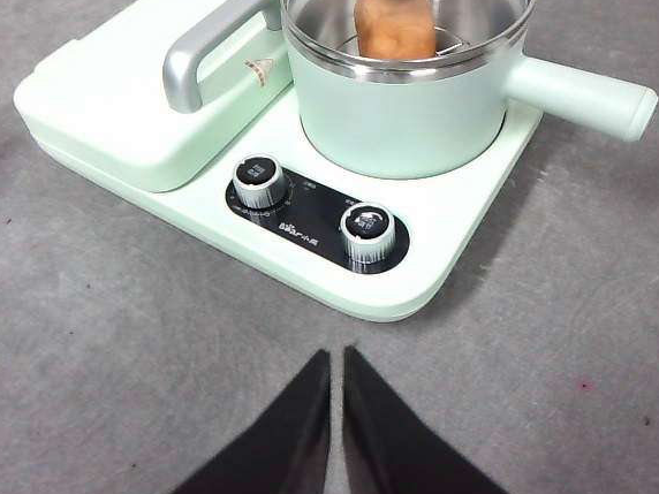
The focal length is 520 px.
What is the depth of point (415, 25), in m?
0.32
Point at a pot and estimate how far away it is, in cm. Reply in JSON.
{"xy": [413, 104], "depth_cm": 30.2}
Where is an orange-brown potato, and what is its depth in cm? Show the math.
Location: (395, 21)
Opposite edges: (356, 20), (433, 20)
Apparent size = 433 - 356 = 77 px
Physical size ≈ 5.0 cm
Distance from the camera = focal length * physical size / apparent size = 520 * 5.0 / 77 = 33.8 cm
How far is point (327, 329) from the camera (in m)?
0.35
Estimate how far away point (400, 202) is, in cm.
34.4
